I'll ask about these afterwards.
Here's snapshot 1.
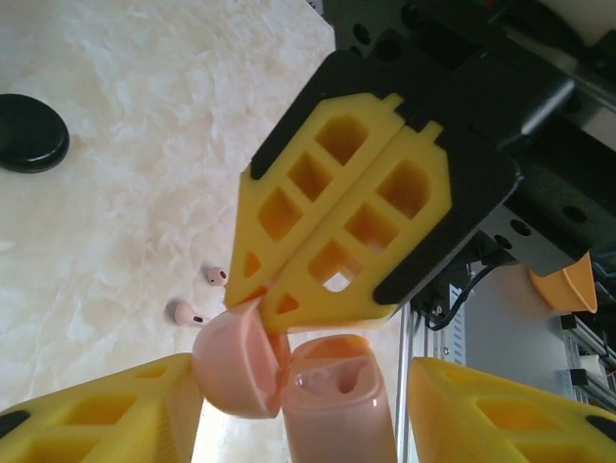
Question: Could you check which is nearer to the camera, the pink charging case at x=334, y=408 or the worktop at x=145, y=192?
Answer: pink charging case

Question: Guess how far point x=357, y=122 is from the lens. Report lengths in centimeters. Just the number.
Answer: 8.9

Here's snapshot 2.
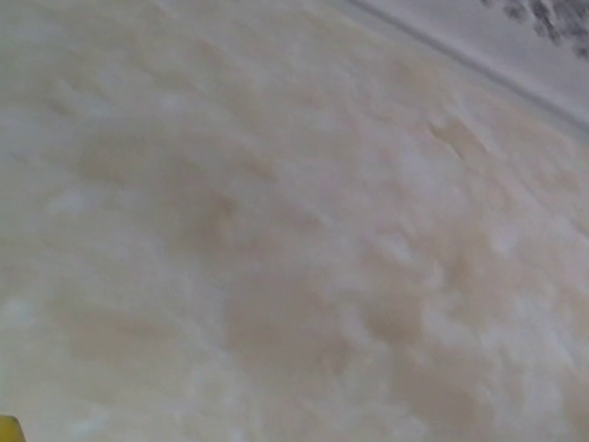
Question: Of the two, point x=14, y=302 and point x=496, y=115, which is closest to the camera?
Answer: point x=14, y=302

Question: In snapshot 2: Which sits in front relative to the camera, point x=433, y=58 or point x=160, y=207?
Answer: point x=160, y=207

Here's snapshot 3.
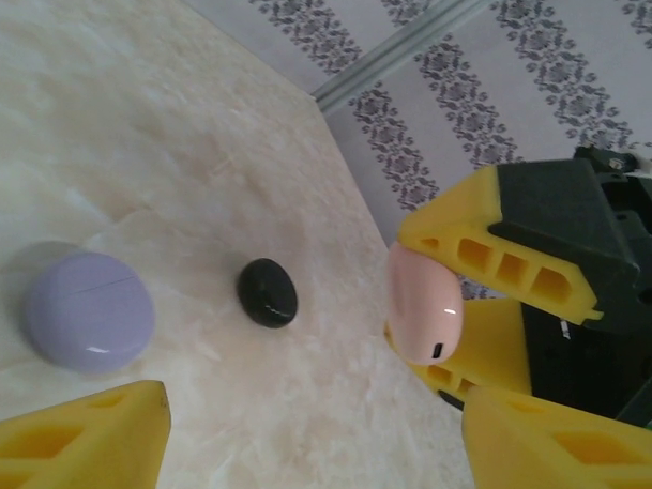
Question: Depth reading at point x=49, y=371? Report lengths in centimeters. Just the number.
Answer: 15.1

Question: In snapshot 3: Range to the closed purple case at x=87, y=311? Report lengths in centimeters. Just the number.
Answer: 15.4

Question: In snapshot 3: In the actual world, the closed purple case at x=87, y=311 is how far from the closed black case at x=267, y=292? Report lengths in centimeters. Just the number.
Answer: 12.8

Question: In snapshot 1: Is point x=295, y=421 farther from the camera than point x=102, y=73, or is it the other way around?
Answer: point x=102, y=73

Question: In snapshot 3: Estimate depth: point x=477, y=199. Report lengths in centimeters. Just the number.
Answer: 13.3

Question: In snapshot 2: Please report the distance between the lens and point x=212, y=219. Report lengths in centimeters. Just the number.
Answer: 36.5

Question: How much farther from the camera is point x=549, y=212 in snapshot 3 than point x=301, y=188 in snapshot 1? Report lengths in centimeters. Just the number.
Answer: 2.7

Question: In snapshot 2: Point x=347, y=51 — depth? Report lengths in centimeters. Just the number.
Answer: 45.4

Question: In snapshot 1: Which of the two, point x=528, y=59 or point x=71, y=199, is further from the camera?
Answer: point x=71, y=199

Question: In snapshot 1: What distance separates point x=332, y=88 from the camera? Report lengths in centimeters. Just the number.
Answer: 9.1

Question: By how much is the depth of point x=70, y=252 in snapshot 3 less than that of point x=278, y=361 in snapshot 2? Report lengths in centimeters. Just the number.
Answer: 15.9

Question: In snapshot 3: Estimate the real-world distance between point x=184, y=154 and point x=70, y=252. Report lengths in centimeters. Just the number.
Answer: 13.5

